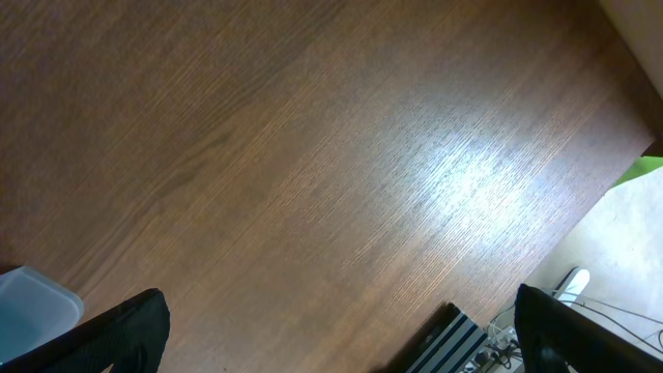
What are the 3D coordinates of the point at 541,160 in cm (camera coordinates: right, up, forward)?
(25.2, 3.0, 39.5)

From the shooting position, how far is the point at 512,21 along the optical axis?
35.9 centimetres

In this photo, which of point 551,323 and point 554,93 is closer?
point 551,323

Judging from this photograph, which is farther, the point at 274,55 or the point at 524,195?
the point at 524,195

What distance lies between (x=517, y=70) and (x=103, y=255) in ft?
1.556

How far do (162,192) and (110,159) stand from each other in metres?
0.054

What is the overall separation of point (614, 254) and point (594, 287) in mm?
157

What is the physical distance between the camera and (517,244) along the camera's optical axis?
0.411 m

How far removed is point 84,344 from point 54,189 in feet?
1.051

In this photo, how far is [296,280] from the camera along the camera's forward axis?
0.368m

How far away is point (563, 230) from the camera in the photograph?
41.9 centimetres

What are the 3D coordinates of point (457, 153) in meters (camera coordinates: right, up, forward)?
(0.144, 0.035, 0.374)

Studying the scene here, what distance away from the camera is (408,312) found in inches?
15.80

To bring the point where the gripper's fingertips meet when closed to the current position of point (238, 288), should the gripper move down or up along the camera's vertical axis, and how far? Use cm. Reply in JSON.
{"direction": "down", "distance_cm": 7.5}

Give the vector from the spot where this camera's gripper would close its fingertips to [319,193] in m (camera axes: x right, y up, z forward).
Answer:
(-0.009, 0.026, 0.259)

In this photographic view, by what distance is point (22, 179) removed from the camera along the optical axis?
0.302 metres

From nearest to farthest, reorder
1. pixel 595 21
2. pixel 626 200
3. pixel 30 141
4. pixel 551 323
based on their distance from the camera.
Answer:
pixel 551 323 → pixel 30 141 → pixel 595 21 → pixel 626 200

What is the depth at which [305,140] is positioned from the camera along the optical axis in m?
0.341

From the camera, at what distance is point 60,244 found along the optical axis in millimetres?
317

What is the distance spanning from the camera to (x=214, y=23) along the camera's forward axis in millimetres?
307

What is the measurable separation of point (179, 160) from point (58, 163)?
0.346 ft

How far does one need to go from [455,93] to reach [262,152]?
21.4 centimetres

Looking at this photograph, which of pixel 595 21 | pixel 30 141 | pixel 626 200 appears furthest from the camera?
pixel 626 200

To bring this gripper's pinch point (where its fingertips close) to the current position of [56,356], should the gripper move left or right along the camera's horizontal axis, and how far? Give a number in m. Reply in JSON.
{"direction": "left", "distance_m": 0.049}

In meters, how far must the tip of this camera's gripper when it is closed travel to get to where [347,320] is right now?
0.319

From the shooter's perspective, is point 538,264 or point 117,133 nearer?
point 117,133

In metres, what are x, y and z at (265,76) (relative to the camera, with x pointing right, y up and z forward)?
(-0.060, 0.105, 0.323)
